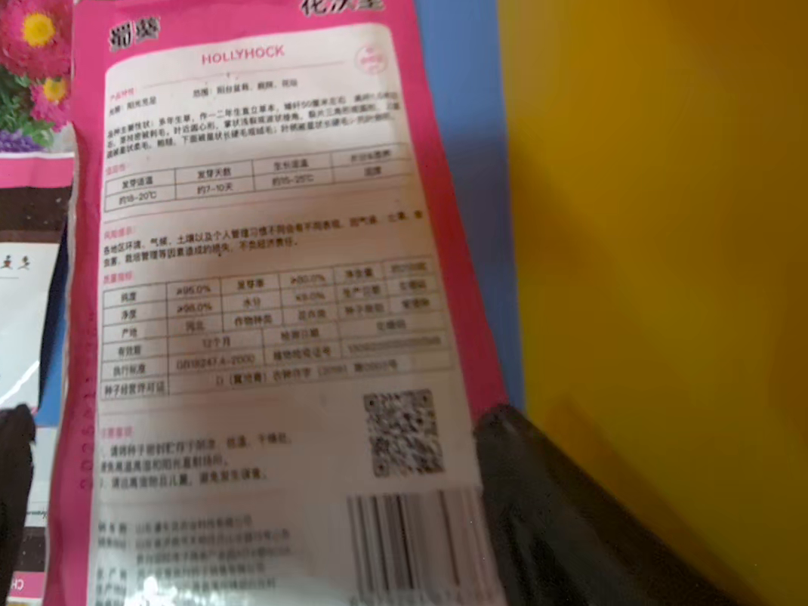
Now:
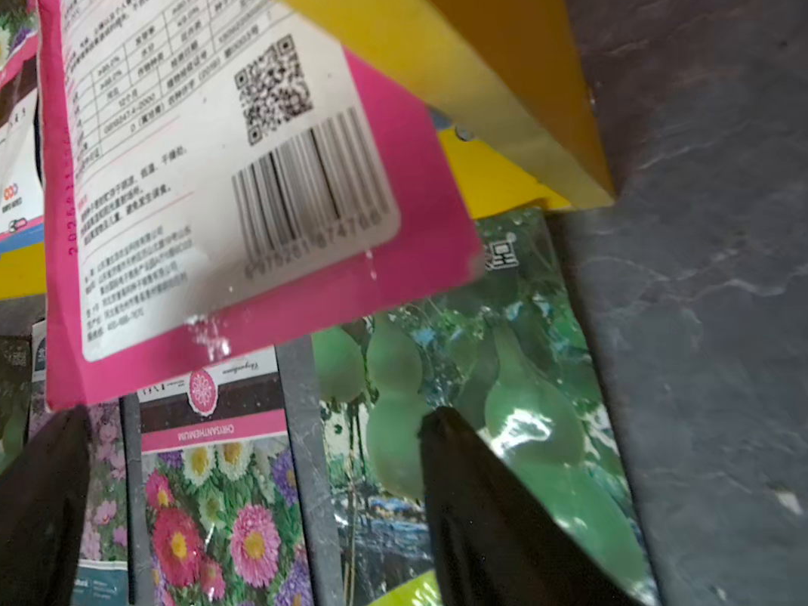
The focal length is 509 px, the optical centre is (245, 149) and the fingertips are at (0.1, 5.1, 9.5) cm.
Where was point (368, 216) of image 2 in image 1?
[484, 594]
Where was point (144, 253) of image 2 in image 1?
[220, 539]
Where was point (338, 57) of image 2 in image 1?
[469, 433]
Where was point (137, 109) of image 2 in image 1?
[229, 363]
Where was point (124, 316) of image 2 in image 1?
[173, 600]
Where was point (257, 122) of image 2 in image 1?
[385, 457]
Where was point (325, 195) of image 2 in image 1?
[448, 559]
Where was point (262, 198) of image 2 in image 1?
[382, 535]
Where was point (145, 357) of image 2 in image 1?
out of view
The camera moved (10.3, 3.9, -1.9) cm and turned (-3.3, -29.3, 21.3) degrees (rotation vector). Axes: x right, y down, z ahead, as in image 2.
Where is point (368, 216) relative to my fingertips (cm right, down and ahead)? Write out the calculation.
Same point in image 1: (484, 594)
Lens distortion: small
Without the rotation = (484, 594) rotated by (3.3, 29.3, -21.3) degrees = (1216, 577)
Shift in x = 1216 - 368 = 848 px
Pixels from centre = 1216 - 245 = 971 px
Depth = (focal length * move right - pixels from centre * move ahead) / shift = (509 * 10.3 - 971 * (-1.9)) / 848 = (5242.7 - (-1844.9)) / 848 = 7087.6 / 848 = 8.4 cm
Right of the camera = (x - centre x) * depth / focal length = (368 - 245) * 8.4 / 509 = 2.0 cm
Down from the camera = (y - centre y) * depth / focal length = (216 - 149) * 8.4 / 509 = 1.1 cm
Offset = (right, down, depth) - fingertips = (2.0, 1.1, 8.4) - (0.1, 5.1, 9.5) = (1.9, -4.0, -1.1) cm
If I closed now, would that point be between the fingertips? no
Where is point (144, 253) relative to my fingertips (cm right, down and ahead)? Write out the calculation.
Same point in image 1: (220, 539)
Lens distortion: small
Without the rotation = (220, 539) rotated by (3.3, 29.3, -21.3) degrees = (659, 492)
Shift in x = 659 - 144 = 515 px
Pixels from centre = 659 - 245 = 414 px
Depth = (focal length * move right - pixels from centre * move ahead) / shift = (509 * 10.3 - 414 * (-1.9)) / 515 = (5242.7 - (-786.6)) / 515 = 6029.3 / 515 = 11.7 cm
Right of the camera ~ -2.3 cm
Down from the camera ~ 2.2 cm
Offset = (right, down, depth) - fingertips = (-2.3, 2.2, 11.7) - (0.1, 5.1, 9.5) = (-2.4, -2.9, 2.2) cm
If I closed now, would that point be between the fingertips? no
